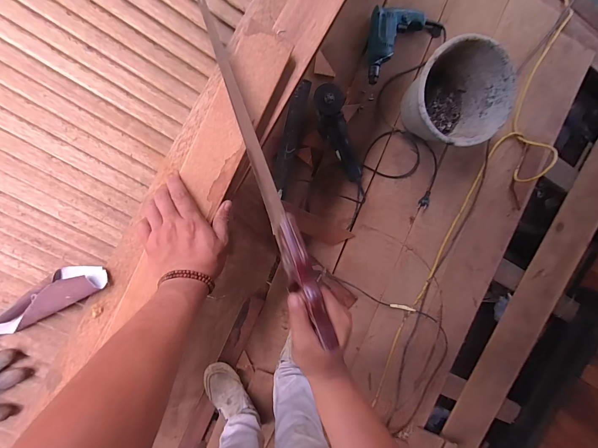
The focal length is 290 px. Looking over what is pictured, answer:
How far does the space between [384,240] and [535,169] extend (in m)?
0.581

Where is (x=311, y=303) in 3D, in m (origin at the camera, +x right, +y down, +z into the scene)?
(0.014, 0.090, 0.333)

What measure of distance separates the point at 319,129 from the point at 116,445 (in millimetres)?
851

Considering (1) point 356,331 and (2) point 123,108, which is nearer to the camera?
(2) point 123,108

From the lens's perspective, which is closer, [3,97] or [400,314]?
[3,97]

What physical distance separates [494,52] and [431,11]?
26.8 cm

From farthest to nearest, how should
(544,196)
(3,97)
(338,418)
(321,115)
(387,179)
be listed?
(544,196)
(387,179)
(321,115)
(3,97)
(338,418)

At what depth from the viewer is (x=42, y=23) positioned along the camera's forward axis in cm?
37.7

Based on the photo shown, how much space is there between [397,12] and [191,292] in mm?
962

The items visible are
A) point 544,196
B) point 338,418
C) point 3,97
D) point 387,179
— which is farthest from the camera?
point 544,196

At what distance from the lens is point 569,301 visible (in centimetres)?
116.0

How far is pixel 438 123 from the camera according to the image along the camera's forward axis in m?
0.963

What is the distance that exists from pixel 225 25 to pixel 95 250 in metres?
0.373

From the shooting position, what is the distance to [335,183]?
925 millimetres

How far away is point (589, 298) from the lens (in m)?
1.102

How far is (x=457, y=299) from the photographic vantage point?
1.066 meters

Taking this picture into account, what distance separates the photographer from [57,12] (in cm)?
37.7

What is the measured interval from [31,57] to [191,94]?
0.201 meters

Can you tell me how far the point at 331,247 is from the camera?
3.247 ft

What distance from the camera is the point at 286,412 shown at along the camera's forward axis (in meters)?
0.764

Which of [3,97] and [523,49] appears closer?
[3,97]

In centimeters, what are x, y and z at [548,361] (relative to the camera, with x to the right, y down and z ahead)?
(94.4, 52.0, 111.5)

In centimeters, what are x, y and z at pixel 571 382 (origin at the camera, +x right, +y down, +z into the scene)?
(98.3, 57.3, 106.4)
